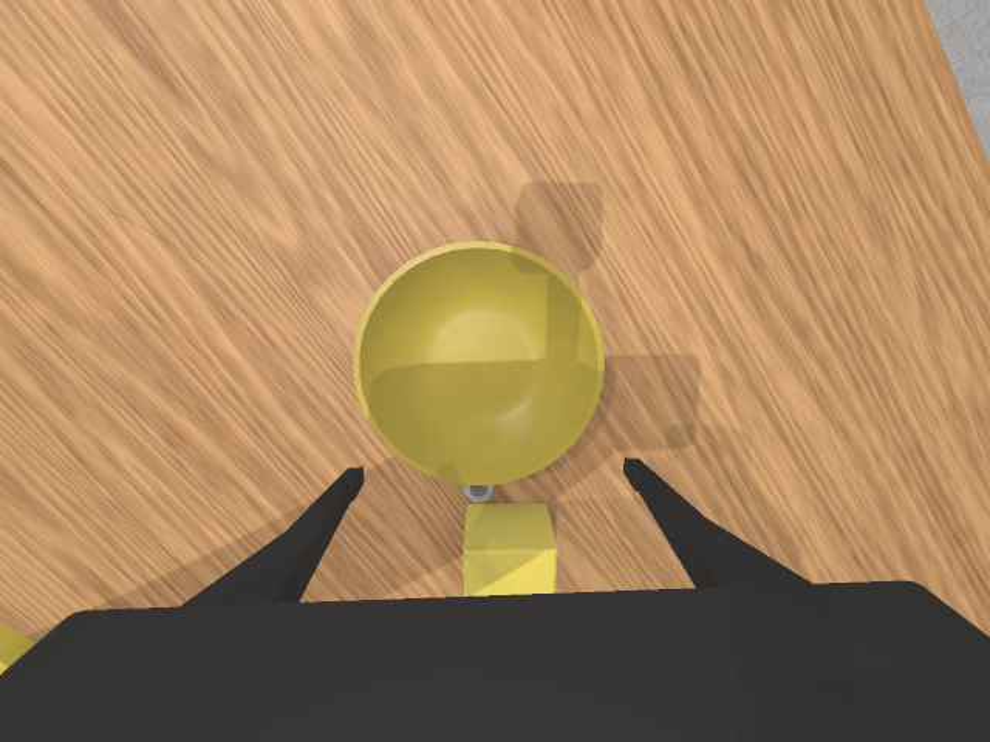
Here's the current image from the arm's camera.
[request] What's the fingertip-to-target distance if the target is the bowl at pixel (x=478, y=364) in inches?
[reply] 3.5
[request] Up or down relative to the camera picture to get the arm pointing at the block at pixel (x=509, y=551)?
[reply] down
[request] Tell me the along-axis distance from the gripper's tips to the block at pixel (x=509, y=551). Report lengths in inches.
[reply] 1.6
[request] my fingertips and the nut at pixel (x=478, y=493): how far apart in inches?
[reply] 4.0
[request] vertical distance from gripper axis to pixel (x=372, y=207) (end-effector frame) in inches?
[reply] up 4.0
